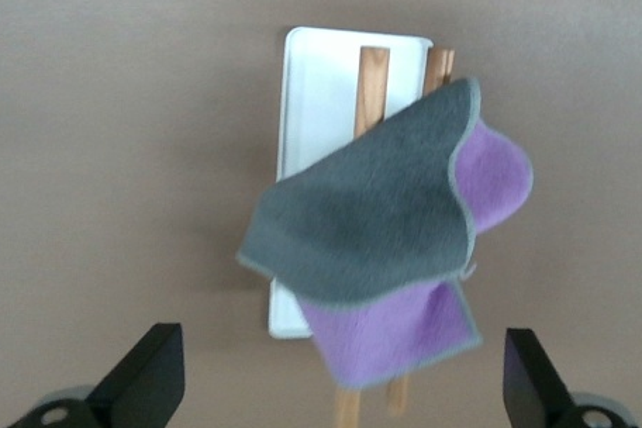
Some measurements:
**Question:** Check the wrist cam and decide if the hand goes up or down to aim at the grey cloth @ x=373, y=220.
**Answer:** Up.

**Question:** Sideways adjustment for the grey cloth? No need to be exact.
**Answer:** Right: 7 mm.

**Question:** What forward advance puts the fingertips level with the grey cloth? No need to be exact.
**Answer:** 121 mm.

